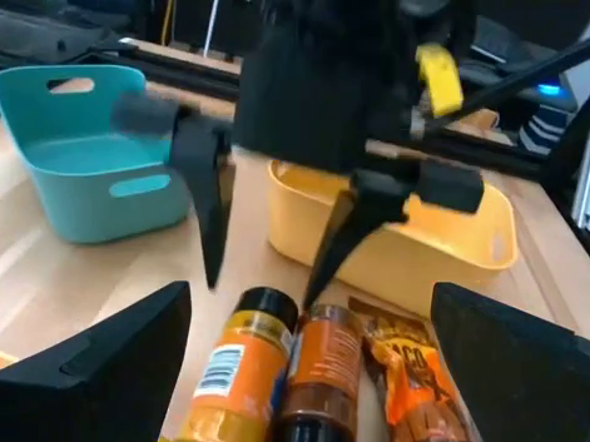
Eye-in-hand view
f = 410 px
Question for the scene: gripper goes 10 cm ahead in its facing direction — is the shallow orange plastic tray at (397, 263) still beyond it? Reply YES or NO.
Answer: YES
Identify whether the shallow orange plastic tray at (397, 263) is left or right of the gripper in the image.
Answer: right
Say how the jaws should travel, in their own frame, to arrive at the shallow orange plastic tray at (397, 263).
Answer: 9.9 cm to the right / 8.4 cm down / 20.7 cm forward
